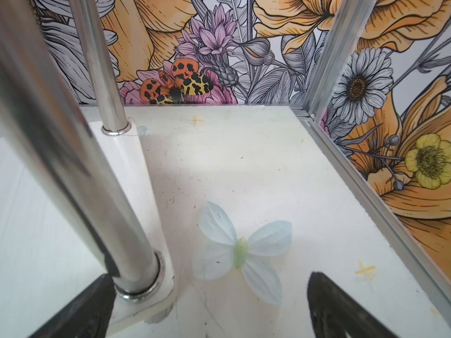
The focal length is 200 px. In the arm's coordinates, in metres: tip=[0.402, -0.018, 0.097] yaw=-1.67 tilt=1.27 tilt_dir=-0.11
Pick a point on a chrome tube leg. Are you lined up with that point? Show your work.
Chrome tube leg: pixel (88, 18)
Spot straight below the gripper: (205, 327)
Offset right in the picture ≈ -0.099 m
Offset up in the picture ≈ 0.162 m
Picture right, in the arm's axes = (cos(yaw), sin(yaw)) = (cos(-1.67), sin(-1.67)) = (-0.099, -0.995)
Picture up, in the arm's axes = (-sin(yaw), cos(yaw)) = (0.995, -0.099)
Move = offset right × picture right + offset up × picture up = -0.099 × (-0.099, -0.995) + 0.162 × (0.995, -0.099) = (0.171, 0.082) m
Goal = tip + move = (0.402, -0.018) + (0.171, 0.082) = (0.573, 0.064) m
Distance to move = √(0.171² + 0.082²) = 0.190 m
Lined up (within 0.02 m)? 0.190 ≥ 0.02, so no
